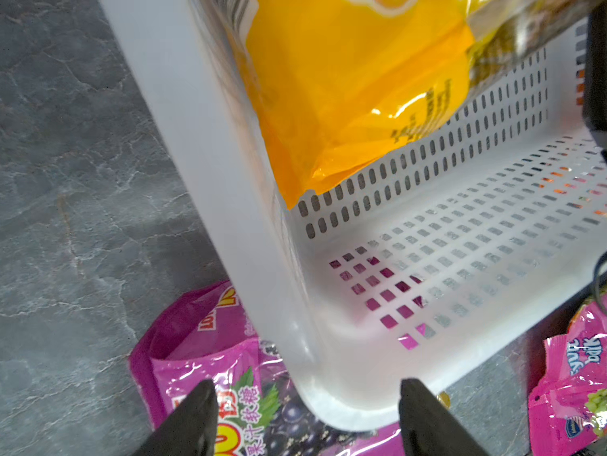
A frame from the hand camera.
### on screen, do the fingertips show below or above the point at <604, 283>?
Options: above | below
below

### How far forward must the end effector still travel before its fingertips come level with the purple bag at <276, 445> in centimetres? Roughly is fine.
2 cm

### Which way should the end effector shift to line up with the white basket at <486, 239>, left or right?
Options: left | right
right

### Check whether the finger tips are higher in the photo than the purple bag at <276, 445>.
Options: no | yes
yes

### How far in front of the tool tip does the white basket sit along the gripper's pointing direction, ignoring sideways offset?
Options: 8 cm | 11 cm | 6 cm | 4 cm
8 cm

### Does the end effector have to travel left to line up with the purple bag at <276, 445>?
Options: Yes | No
Yes

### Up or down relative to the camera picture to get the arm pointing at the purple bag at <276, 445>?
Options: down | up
down

